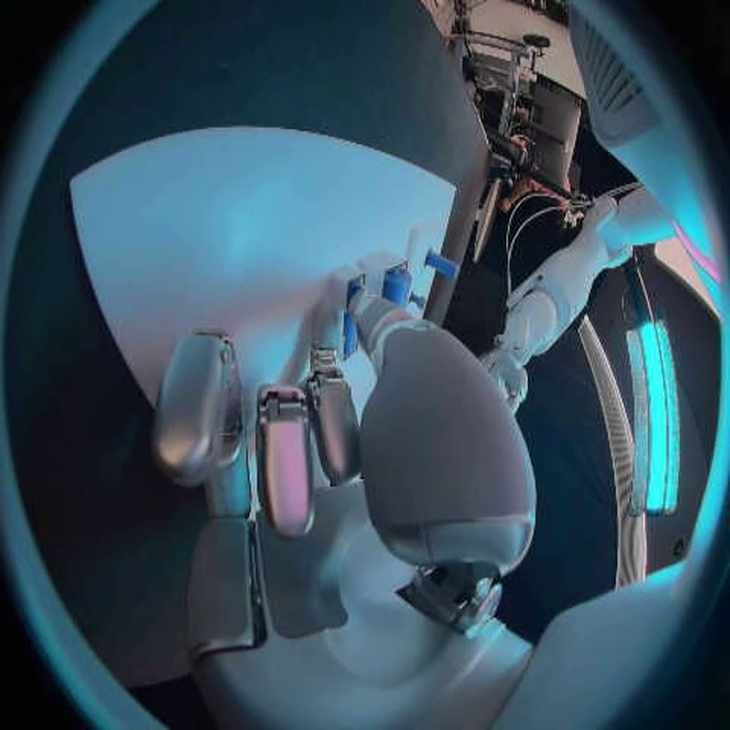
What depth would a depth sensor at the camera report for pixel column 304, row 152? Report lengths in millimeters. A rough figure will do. roughly 74mm
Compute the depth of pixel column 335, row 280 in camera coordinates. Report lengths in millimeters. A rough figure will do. roughly 127mm
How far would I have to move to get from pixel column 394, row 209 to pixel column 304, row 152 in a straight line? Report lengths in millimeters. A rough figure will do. roughly 99mm
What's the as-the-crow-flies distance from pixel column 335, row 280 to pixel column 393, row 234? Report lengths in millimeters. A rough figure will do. roughly 78mm
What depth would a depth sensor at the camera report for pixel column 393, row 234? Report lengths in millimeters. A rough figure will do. roughly 168mm
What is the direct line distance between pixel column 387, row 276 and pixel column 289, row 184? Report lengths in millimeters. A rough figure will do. roughly 87mm
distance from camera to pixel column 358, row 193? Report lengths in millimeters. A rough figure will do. roughly 113mm
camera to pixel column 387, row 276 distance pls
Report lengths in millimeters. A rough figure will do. roughly 144mm
